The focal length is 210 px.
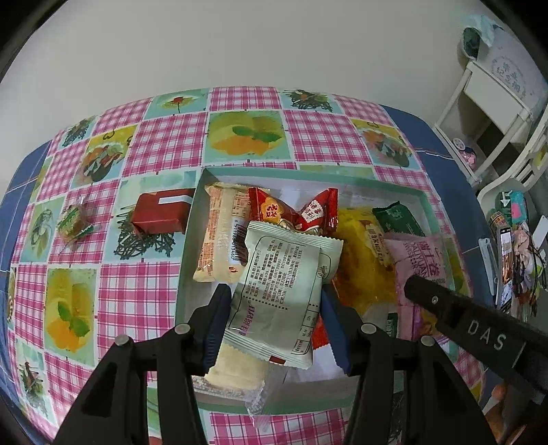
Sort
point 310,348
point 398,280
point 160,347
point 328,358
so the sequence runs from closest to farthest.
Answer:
point 160,347, point 310,348, point 398,280, point 328,358

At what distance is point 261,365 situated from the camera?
128mm

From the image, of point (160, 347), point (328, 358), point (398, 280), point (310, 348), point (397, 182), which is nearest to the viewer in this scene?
point (160, 347)

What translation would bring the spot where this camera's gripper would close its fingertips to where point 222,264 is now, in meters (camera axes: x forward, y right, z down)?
(0.037, -0.041, -0.011)

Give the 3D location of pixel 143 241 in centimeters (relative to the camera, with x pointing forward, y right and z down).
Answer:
(20.1, -14.3, 0.7)

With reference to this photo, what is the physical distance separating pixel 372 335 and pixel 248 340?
0.07m

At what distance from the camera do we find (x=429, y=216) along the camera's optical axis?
0.748 feet

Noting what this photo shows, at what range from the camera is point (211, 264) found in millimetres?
168

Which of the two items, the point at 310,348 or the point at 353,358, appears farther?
the point at 310,348

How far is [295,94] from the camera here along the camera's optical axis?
336 mm

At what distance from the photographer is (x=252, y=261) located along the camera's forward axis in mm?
124

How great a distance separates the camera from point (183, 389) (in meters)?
0.04

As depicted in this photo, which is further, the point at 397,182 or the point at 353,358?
the point at 397,182

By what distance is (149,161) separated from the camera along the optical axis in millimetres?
245

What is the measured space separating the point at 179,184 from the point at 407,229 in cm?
27.6

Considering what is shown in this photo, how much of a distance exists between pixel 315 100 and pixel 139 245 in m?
0.38

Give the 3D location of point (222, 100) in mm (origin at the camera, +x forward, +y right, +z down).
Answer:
(307, -89, -238)

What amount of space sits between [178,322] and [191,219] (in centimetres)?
9.3

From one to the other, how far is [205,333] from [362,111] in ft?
1.49

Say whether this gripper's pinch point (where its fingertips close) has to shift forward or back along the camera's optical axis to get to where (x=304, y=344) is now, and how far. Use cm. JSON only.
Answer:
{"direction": "back", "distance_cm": 2.8}

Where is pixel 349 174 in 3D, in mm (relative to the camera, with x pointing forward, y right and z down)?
(270, 105, -85)

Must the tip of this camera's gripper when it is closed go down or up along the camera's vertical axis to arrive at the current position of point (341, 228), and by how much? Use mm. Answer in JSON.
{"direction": "up", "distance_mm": 41}

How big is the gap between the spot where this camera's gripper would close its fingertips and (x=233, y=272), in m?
0.05

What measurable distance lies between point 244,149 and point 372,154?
198 mm

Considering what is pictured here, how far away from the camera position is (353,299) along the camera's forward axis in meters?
0.17

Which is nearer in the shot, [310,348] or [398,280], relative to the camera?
[310,348]

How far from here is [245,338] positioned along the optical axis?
105 millimetres
